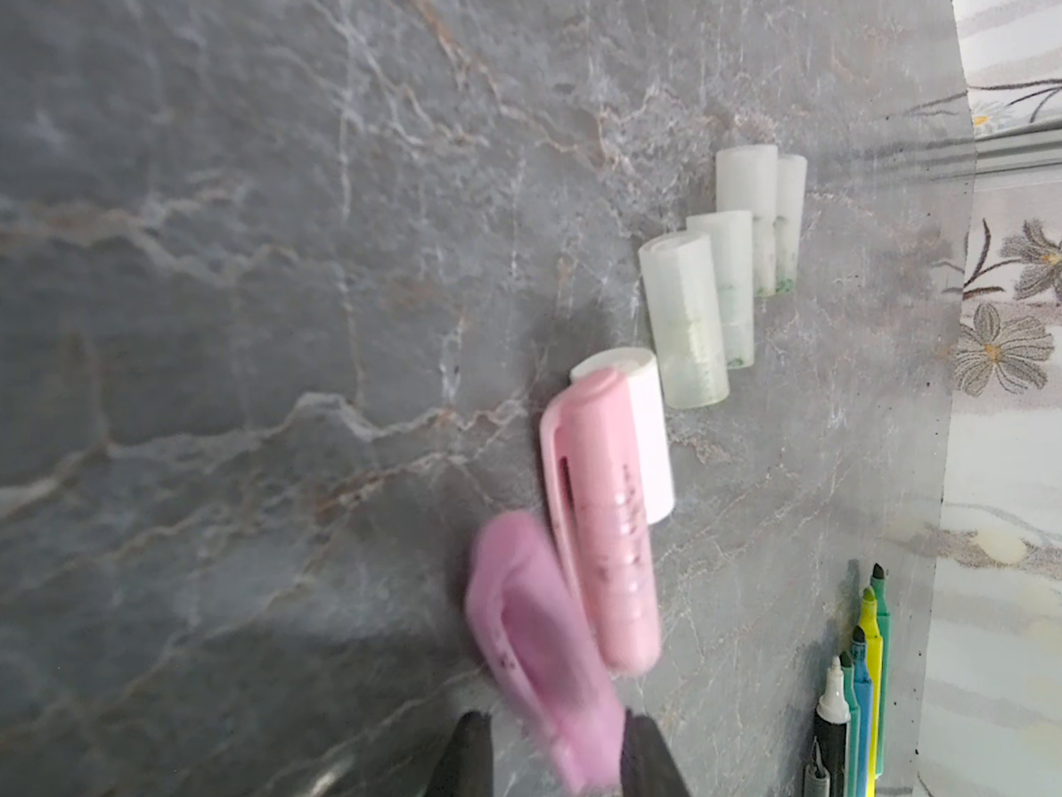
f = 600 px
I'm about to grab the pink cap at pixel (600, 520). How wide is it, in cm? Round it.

Close to 2 cm.

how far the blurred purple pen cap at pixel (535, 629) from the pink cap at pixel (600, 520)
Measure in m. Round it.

roughly 0.02 m

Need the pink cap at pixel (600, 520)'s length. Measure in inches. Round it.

2 in or so.

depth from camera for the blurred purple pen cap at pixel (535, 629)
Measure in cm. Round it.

Roughly 11 cm from the viewpoint.

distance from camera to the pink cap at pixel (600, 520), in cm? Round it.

Around 11 cm.

